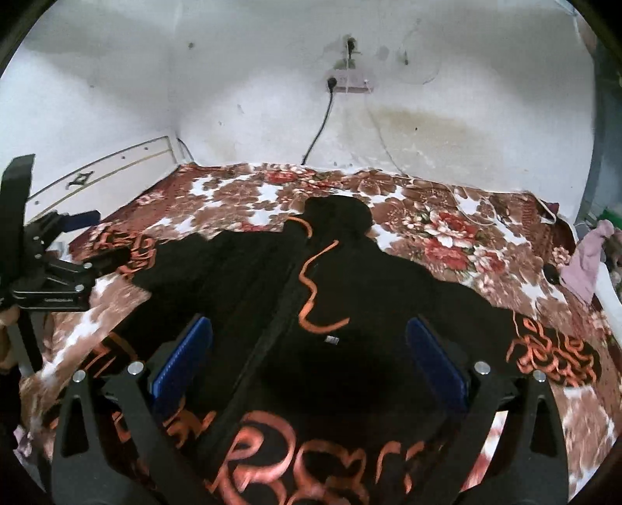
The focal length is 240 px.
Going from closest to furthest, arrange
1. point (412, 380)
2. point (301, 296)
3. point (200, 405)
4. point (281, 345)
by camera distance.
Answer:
1. point (200, 405)
2. point (412, 380)
3. point (281, 345)
4. point (301, 296)

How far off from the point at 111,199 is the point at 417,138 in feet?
4.27

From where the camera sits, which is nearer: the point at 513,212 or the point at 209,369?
the point at 209,369

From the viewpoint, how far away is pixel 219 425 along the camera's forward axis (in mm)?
216

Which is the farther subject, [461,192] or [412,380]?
[461,192]

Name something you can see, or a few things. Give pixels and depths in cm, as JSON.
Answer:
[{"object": "black hoodie", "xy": [350, 280], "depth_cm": 46.1}, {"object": "flowered bed", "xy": [439, 218], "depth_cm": 69.9}]

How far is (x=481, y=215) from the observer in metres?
0.70

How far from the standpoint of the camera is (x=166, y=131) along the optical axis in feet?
3.32

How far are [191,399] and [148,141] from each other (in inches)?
48.07

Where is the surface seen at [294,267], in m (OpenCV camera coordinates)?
(-0.035, 0.033, 0.490)

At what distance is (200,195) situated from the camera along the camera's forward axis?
86.4cm

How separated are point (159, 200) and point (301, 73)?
77.9 centimetres

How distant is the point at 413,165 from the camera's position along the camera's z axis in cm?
83.3

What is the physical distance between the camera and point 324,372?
0.969ft

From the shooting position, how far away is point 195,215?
0.73 m

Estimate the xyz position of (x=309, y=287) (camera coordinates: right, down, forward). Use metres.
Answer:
(-0.003, 0.067, 0.442)

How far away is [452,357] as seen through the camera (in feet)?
0.24

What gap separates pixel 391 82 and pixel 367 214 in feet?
1.78
